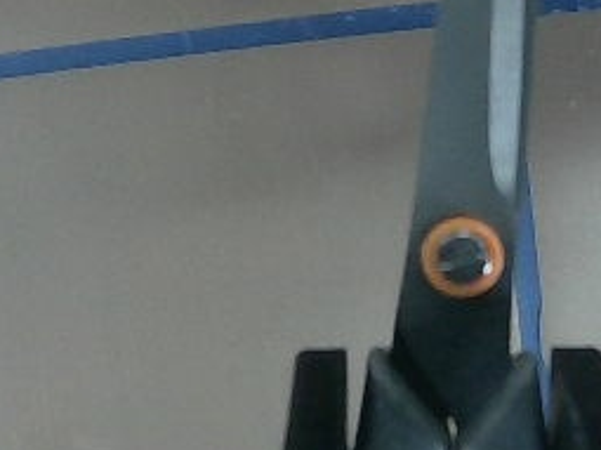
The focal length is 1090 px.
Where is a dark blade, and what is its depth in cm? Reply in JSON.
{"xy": [453, 340], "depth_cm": 13.6}
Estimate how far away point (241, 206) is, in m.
0.43
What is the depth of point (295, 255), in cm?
43.2
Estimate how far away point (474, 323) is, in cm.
13.6
